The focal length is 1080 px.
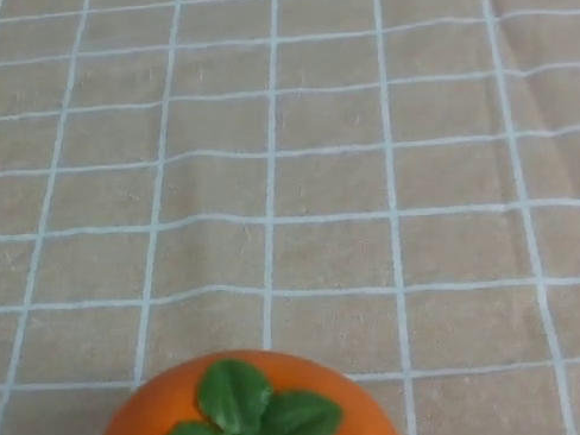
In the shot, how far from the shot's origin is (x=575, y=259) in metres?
0.410

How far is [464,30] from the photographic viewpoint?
1.680ft

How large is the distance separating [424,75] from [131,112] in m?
0.131

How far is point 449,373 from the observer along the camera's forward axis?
378 mm

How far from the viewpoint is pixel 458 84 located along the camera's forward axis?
19.14 inches

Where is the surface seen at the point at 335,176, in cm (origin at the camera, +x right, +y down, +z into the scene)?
(1.8, -1.7, 45.1)

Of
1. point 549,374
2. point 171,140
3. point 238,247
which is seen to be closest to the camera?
point 549,374

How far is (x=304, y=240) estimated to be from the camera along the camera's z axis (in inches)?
16.81

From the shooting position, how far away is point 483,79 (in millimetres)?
487

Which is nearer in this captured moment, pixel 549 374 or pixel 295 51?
pixel 549 374

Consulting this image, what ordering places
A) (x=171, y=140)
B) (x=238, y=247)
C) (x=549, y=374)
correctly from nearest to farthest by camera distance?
(x=549, y=374) < (x=238, y=247) < (x=171, y=140)

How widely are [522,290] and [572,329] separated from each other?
0.023 m

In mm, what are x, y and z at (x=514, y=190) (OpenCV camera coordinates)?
(86, -10, 438)

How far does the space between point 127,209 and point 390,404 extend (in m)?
0.144

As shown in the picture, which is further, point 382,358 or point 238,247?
point 238,247

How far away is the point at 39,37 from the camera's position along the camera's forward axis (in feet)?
1.772

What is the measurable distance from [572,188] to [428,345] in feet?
0.311

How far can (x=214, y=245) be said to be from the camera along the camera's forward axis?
42.9cm

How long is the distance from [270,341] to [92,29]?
0.734 ft

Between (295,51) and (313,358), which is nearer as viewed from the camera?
(313,358)

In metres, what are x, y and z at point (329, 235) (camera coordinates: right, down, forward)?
(0.015, 0.007, 0.428)

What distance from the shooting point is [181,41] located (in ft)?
1.729

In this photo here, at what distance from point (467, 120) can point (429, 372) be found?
132mm
